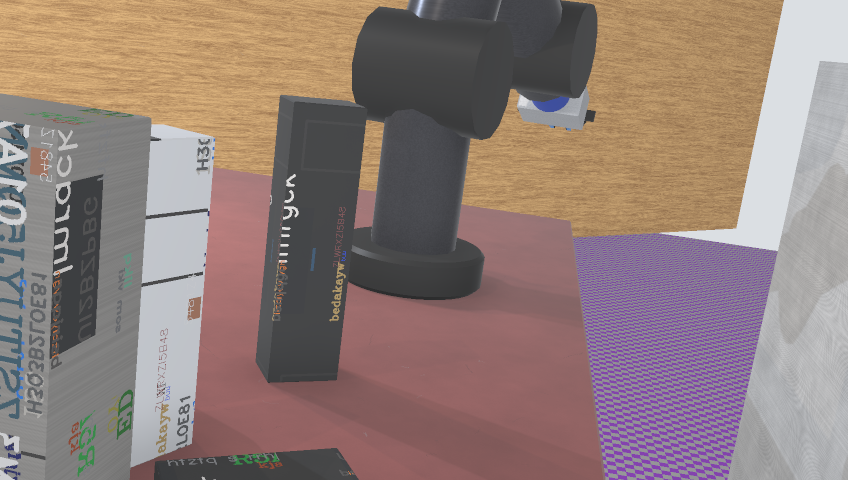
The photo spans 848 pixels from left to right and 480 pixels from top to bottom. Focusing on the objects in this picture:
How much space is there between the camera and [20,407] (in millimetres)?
335

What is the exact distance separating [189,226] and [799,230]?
93.4 centimetres

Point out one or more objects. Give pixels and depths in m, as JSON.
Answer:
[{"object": "box", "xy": [309, 238], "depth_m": 0.591}]

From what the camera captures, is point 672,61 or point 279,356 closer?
point 279,356

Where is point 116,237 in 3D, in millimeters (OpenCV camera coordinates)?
(-118, -1, 360)

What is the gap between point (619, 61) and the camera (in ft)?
14.363

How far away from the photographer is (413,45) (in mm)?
803

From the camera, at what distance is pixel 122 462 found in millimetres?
397

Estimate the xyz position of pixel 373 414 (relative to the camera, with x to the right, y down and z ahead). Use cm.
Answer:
(-3.1, 10.8, 58.0)

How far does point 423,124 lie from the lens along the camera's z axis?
32.34 inches

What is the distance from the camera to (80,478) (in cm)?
36.4

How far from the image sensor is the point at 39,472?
1.111 ft

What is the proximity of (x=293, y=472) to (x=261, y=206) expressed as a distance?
28.00 inches

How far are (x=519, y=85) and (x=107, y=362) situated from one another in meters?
0.756

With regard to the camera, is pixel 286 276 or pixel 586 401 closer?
pixel 286 276

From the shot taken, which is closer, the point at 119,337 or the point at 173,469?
the point at 119,337

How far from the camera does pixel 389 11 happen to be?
0.837 meters

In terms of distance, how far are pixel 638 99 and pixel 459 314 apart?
12.895 feet
